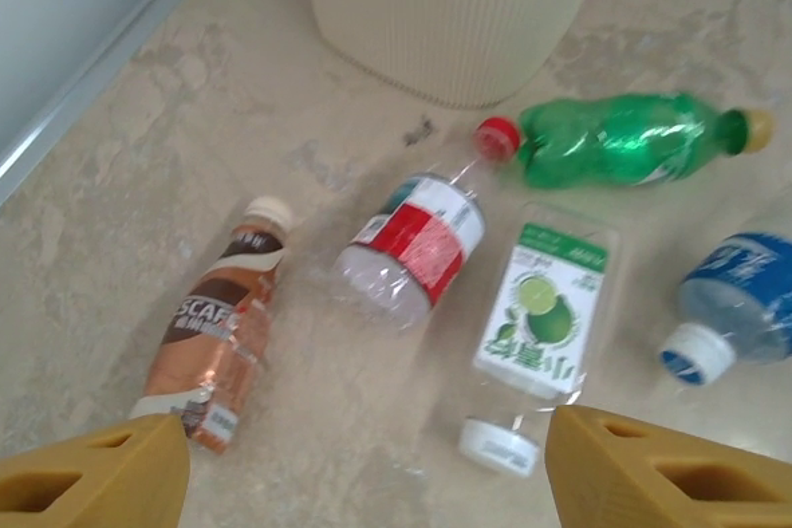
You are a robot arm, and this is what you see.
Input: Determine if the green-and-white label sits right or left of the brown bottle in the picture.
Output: Right
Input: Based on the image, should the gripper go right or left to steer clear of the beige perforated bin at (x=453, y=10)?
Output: Left
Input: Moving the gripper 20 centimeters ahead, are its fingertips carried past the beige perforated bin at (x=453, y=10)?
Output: No
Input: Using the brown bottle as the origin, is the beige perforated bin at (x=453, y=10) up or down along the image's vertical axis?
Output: Up
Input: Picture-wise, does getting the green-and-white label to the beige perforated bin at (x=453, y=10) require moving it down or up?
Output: Up
